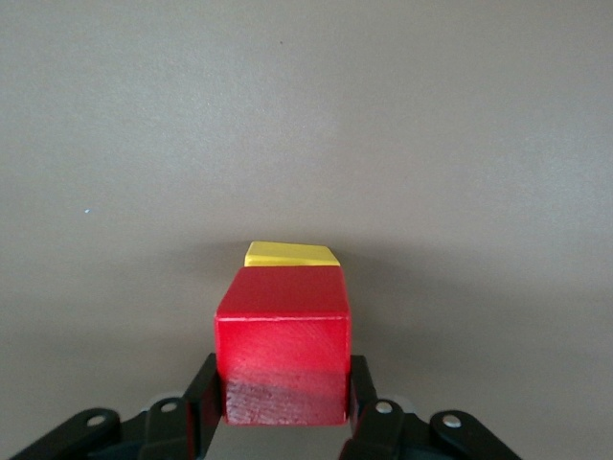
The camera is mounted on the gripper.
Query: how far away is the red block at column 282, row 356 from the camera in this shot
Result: The red block at column 282, row 356 is at a depth of 13.7 cm.
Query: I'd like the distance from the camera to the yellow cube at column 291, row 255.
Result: The camera sees the yellow cube at column 291, row 255 at a depth of 20.8 cm.
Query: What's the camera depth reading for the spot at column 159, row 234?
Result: From the viewpoint of this photo, the spot at column 159, row 234 is 23.2 cm away.
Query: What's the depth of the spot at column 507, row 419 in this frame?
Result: From the viewpoint of this photo, the spot at column 507, row 419 is 27.1 cm away.
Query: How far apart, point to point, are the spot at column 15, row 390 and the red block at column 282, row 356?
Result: In the real scene, the spot at column 15, row 390 and the red block at column 282, row 356 are separated by 21.3 cm, point to point.
